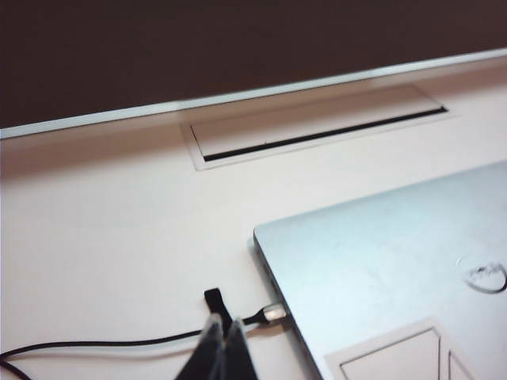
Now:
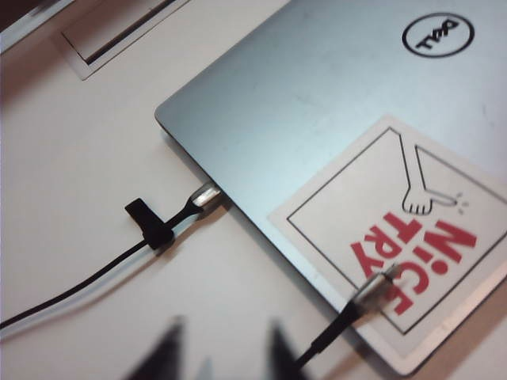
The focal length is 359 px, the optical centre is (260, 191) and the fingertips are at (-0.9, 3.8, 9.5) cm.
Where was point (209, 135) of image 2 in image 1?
[293, 267]
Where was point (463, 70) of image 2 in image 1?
[494, 308]
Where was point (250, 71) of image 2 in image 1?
[336, 232]
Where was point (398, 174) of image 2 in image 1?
[432, 369]
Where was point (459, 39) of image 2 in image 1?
[496, 283]
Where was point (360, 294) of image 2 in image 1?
out of view
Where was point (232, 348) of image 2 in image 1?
out of view
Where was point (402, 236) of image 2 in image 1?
out of view
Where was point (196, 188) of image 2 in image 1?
[268, 302]
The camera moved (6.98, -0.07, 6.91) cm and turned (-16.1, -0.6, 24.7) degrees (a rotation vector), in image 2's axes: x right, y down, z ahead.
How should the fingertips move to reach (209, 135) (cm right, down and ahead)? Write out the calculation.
Match in image 1: (293, 267)
Lens distortion: small
With the camera's turn undone = (293, 267) rotated by (16.1, 0.6, -24.7) degrees = (303, 147)
Disparity in x = 303 − 209 = 94 px
Pixels from centre = 303 − 260 = 43 px
Depth = (focal length × move right − pixels from centre × move ahead) / disparity = (359 × 6.98 − 43 × 6.91) / 94 = (2505.82 − 297.13) / 94 = 2208.69 / 94 = 23.5 cm
Right of the camera = (x − centre x) × depth / focal length = (209 − 260) × 23.5 / 359 = -3.3 cm
Down from the camera = (y − centre y) × depth / focal length = (135 − 191) × 23.5 / 359 = -3.7 cm
Offset = (right, down, depth) − fingertips = (-3.3, -3.7, 23.5) − (-0.9, 3.8, 9.5) = (-2.4, -7.5, 14.0) cm
If I closed now, would that point be between the fingertips? no
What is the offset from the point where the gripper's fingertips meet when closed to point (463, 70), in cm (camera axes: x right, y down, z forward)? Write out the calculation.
Match in image 1: (494, 308)
Lens distortion: small
With the camera's turn undone = (494, 308) rotated by (16.1, 0.6, -24.7) degrees = (503, 100)
Disparity in x = 503 − 463 = 40 px
Pixels from centre = 503 − 260 = 243 px
Depth = (focal length × move right − pixels from centre × move ahead) / disparity = (359 × 6.98 − 243 × 6.91) / 40 = (2505.82 − 1679.13) / 40 = 826.69 / 40 = 20.7 cm
Right of the camera = (x − centre x) × depth / focal length = (463 − 260) × 20.7 / 359 = 11.7 cm
Down from the camera = (y − centre y) × depth / focal length = (70 − 191) × 20.7 / 359 = -7.0 cm
Offset = (right, down, depth) − fingertips = (11.7, -7.0, 20.7) − (-0.9, 3.8, 9.5) = (12.6, -10.8, 11.2) cm
If I closed now, would that point be between the fingertips? no
